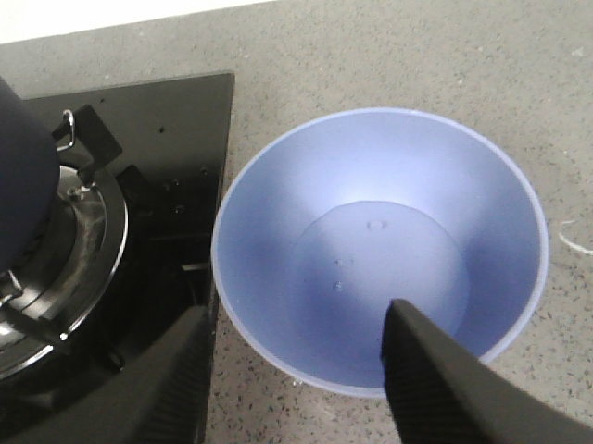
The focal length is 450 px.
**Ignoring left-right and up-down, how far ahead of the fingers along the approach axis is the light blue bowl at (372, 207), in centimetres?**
Approx. 17 cm

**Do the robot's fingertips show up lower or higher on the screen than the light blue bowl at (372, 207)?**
Lower

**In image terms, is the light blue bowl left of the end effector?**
No

